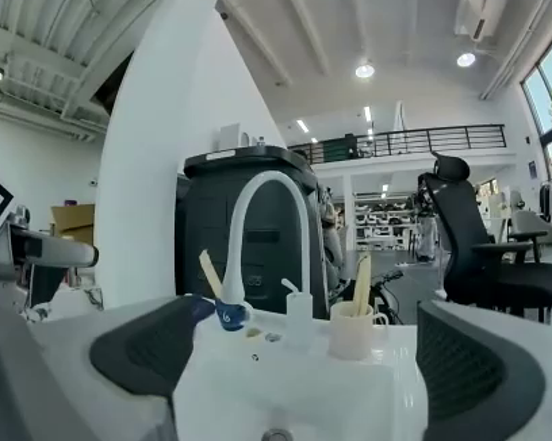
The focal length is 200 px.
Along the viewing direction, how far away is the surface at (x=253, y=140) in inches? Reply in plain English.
94.5 inches.
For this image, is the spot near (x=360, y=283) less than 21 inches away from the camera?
Yes
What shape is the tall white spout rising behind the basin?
A curved arch
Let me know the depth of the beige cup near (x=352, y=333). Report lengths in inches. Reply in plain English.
Its depth is about 13.0 inches.
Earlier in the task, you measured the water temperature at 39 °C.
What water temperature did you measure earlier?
39 °C
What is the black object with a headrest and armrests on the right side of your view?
It is an office chair.
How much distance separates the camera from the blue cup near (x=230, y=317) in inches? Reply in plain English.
It's 18.5 inches away.
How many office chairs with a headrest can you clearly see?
One
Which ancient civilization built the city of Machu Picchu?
The Inca
